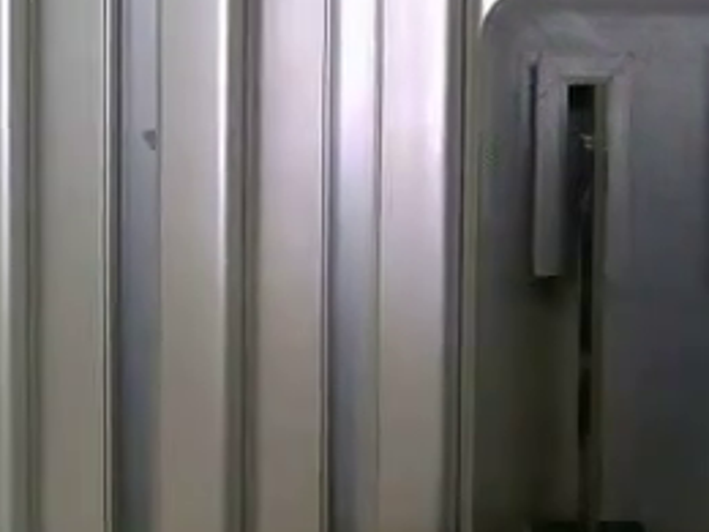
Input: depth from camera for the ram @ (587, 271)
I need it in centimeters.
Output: 18.0 centimeters, roughly.
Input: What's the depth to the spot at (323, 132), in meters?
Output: Its depth is about 0.200 meters.
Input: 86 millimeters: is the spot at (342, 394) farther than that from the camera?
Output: Yes
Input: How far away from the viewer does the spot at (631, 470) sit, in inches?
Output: About 7.4 inches from the camera.
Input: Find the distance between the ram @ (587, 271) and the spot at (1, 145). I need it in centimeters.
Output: Roughly 11.0 centimeters.
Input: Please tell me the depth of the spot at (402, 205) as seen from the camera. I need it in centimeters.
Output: Looks like 19.9 centimeters.
